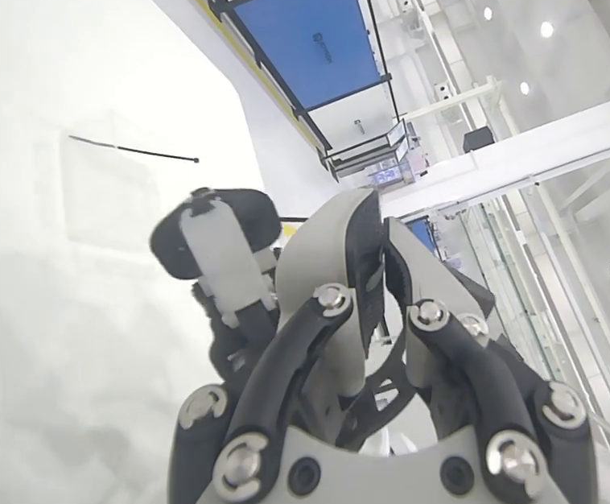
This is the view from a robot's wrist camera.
Checking: how far is the surface at (283,137) from my camera right now? Answer in m.
2.93 metres.
Report the depth value at the surface at (401,89). Answer in m.
4.30 metres.
Which one's nearer, the surface at (39,216) or the surface at (389,101)?
The surface at (39,216).
Which of the surface at (537,171) or the surface at (84,341) is the shorter distance from the camera?
The surface at (84,341).
Estimate depth: the surface at (115,292). Answer in m.
0.32 metres.
What's the spatial distance between the surface at (401,89) and the surface at (537,171)? Answer in m.
2.28 metres.
